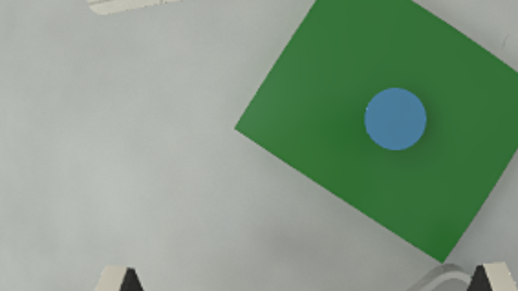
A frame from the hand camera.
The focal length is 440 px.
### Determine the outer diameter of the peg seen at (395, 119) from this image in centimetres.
2.2

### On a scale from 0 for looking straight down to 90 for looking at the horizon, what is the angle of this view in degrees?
12

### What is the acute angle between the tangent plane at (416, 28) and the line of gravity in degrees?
90

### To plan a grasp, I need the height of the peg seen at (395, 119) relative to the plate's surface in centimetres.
0.6

